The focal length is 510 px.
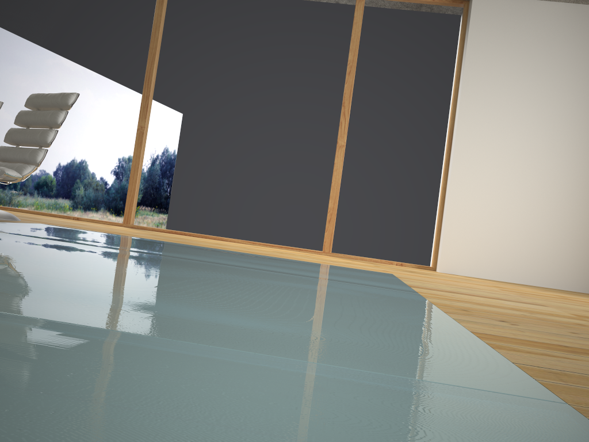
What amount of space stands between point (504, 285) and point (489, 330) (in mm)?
2585

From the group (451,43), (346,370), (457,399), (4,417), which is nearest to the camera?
(4,417)

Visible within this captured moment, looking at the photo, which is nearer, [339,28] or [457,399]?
[457,399]

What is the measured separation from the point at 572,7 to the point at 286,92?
8.44 ft

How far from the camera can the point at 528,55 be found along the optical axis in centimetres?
440

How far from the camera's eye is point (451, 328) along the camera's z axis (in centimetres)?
135

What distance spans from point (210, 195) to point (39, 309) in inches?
151

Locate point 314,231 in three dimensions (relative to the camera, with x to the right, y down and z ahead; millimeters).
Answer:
(185, 235, 4627)

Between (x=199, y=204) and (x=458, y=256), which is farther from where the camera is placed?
(x=199, y=204)

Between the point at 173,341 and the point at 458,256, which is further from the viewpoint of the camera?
the point at 458,256

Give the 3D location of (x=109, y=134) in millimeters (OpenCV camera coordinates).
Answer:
(-1756, -671, 4843)

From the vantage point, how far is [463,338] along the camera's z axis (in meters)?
1.24

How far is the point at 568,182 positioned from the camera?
4.31 metres

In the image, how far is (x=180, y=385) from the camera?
62cm

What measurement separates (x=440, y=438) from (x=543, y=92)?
14.6 feet

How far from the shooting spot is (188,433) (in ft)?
1.60

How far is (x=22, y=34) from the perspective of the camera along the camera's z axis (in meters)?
4.98

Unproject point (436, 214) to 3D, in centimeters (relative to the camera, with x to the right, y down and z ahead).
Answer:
(127, 8, 454)

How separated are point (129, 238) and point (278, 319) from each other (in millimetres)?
2310

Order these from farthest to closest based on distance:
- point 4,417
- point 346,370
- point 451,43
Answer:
point 451,43 > point 346,370 > point 4,417

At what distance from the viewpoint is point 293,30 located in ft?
15.6

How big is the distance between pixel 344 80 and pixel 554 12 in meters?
1.88

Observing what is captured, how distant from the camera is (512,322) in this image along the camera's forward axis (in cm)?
167
